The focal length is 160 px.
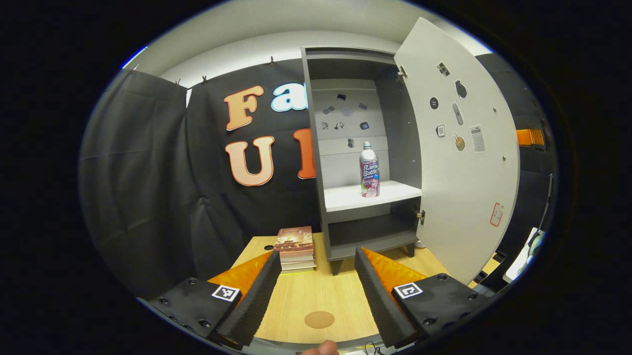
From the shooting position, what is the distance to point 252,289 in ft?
0.235

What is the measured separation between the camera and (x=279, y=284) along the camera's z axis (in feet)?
1.622

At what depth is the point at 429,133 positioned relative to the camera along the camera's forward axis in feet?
1.334

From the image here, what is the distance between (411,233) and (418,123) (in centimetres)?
48.2

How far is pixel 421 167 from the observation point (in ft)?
1.645

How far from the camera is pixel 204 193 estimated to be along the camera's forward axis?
2.917 feet

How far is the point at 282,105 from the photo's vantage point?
0.921 meters

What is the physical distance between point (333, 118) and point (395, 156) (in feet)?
1.207

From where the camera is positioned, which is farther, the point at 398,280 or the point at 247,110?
the point at 247,110

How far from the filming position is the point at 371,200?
0.487 metres

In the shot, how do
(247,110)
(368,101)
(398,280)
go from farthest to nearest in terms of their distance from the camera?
(247,110) > (368,101) > (398,280)

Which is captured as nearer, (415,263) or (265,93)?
(415,263)

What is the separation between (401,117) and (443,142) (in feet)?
0.915

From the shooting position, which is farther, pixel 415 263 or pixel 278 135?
pixel 278 135

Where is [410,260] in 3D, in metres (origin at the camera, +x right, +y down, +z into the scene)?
(0.409, 0.404, 0.516)

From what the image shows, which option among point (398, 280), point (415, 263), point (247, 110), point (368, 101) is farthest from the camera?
point (247, 110)

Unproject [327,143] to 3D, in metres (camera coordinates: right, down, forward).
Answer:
(0.054, -0.184, 0.749)

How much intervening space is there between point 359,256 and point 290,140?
2.902 feet

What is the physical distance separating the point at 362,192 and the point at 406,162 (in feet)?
0.872

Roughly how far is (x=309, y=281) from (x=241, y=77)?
147.8cm

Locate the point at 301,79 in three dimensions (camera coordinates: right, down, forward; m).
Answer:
(-0.102, -0.788, 0.928)

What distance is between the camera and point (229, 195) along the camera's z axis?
0.959 m

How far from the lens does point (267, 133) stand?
3.026ft
